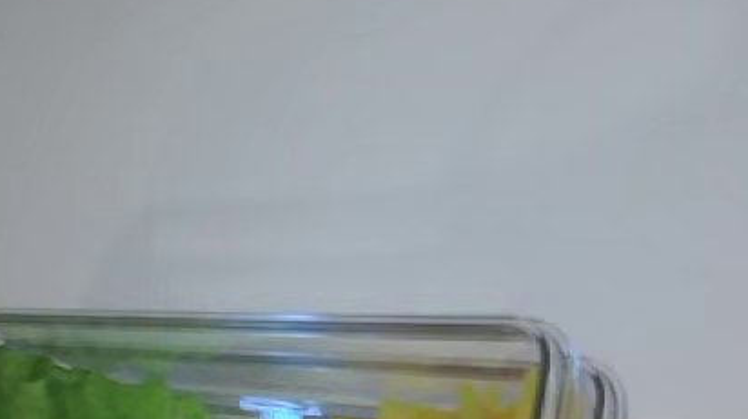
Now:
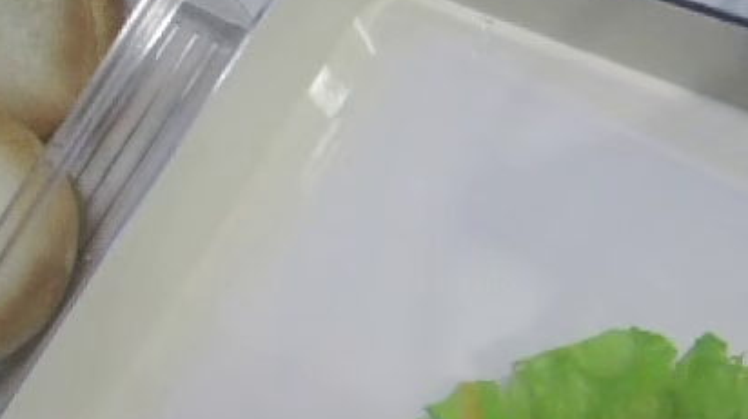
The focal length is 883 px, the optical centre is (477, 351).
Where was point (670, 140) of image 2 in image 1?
out of view
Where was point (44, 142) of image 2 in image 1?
out of view
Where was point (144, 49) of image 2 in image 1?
out of view
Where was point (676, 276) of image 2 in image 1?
out of view
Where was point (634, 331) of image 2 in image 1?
out of view
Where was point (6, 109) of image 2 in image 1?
out of view
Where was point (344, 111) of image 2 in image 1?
out of view
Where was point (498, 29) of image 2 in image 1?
out of view
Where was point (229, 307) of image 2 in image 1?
out of view
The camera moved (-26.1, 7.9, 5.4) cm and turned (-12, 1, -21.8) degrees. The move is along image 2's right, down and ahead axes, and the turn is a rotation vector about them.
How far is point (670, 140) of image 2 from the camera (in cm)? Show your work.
Same point in image 1: out of view, so can't triangulate
Estimated depth ≈ 24.0 cm
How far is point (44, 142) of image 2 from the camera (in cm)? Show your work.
Same point in image 1: out of view, so can't triangulate
Estimated depth ≈ 29.9 cm
